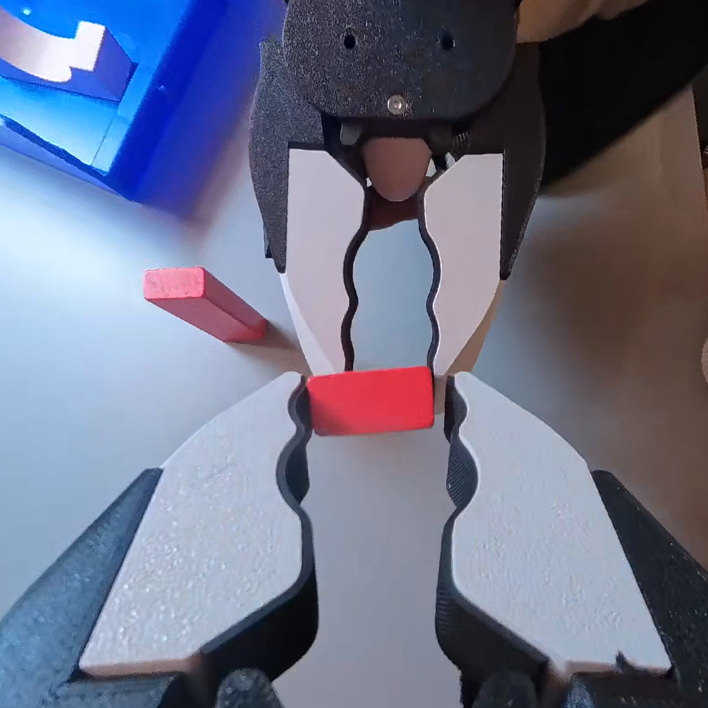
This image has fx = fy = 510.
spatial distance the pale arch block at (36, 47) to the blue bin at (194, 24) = 12.3 cm
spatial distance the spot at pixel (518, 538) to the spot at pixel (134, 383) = 31.2 cm
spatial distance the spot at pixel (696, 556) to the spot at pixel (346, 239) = 27.0 cm
